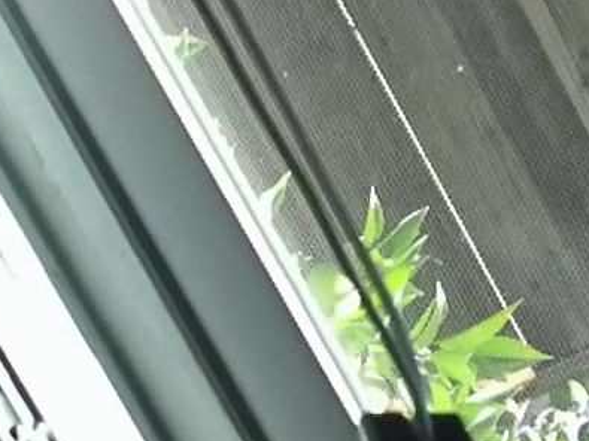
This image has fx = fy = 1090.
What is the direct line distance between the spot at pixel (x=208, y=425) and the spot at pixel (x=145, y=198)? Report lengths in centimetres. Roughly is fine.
I get 8cm.
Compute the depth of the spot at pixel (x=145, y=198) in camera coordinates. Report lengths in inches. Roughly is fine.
The spot at pixel (x=145, y=198) sits about 14in away.
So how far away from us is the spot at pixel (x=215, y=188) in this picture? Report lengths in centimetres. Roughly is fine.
It's roughly 35cm from the lens.
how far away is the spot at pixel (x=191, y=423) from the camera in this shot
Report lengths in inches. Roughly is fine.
14in, roughly.
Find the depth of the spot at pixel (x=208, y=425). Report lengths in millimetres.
The depth is 351mm.
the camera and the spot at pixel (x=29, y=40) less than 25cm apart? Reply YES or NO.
NO
